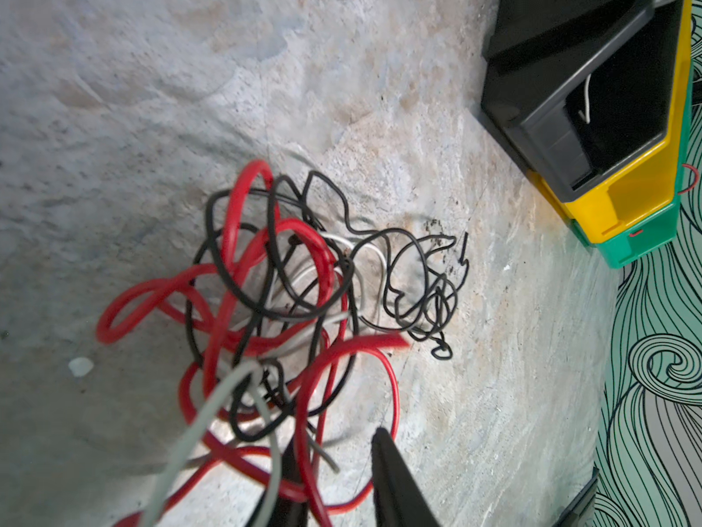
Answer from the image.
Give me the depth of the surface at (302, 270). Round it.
About 0.12 meters from the camera.
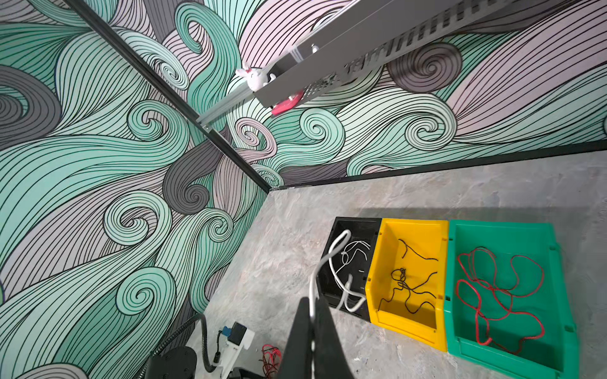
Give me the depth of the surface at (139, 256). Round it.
About 0.67 meters from the camera.
